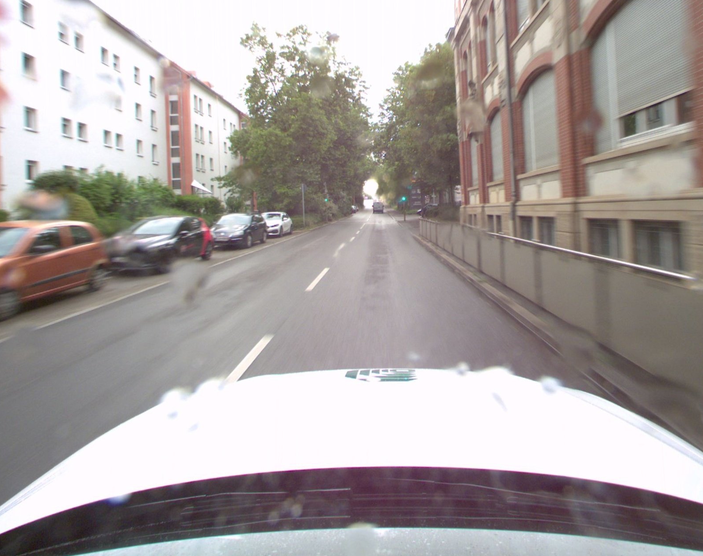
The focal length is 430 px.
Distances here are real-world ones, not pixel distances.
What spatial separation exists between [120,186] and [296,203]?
1182 centimetres

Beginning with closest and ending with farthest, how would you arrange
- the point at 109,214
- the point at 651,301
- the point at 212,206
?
1. the point at 651,301
2. the point at 109,214
3. the point at 212,206

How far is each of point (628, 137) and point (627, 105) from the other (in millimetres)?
572

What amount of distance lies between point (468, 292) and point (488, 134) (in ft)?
37.0

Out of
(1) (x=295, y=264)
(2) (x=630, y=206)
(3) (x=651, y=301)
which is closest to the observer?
(3) (x=651, y=301)

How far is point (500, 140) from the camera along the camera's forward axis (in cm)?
1536

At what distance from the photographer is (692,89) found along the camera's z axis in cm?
534

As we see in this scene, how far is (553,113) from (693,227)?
621cm

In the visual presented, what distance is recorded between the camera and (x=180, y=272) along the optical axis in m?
11.4

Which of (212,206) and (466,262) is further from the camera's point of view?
(212,206)

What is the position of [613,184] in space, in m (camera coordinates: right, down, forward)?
(5.06, -1.77, 7.82)

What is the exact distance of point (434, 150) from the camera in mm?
25463

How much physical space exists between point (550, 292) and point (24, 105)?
26.0 metres

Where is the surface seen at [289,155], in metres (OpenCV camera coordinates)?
(-4.24, -8.43, 29.09)

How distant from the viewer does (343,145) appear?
48.2m

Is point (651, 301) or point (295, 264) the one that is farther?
point (295, 264)

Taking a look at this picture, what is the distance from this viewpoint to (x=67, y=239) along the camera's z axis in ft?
27.8

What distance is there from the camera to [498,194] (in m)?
15.6

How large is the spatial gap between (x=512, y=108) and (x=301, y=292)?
9.55 meters

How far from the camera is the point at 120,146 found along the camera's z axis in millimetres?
29208

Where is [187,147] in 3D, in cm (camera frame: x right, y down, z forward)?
(-1355, -1068, 3500)

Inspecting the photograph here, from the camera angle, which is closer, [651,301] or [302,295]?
[651,301]

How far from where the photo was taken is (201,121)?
39.6 metres
